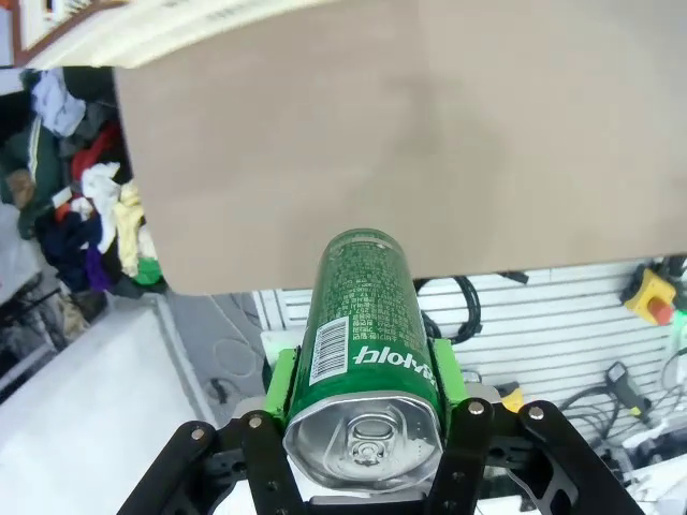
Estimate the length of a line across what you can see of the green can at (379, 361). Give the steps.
Physical size: about 4.3 cm
Endpoints: (298, 361), (430, 361)
Apparent size = 430 - 298 = 132 px
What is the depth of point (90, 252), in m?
1.33
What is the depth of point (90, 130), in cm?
124.1
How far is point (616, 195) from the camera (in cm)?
40.5
